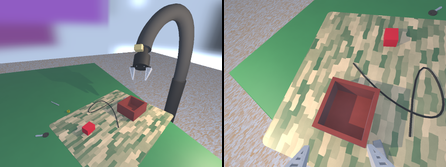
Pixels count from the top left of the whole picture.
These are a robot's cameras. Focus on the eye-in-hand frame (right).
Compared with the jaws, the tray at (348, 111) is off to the right.
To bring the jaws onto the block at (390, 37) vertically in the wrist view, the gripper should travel 0.110 meters up.
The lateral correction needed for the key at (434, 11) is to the right.
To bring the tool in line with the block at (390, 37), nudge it right.
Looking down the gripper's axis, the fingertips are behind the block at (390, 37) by 0.225 meters.
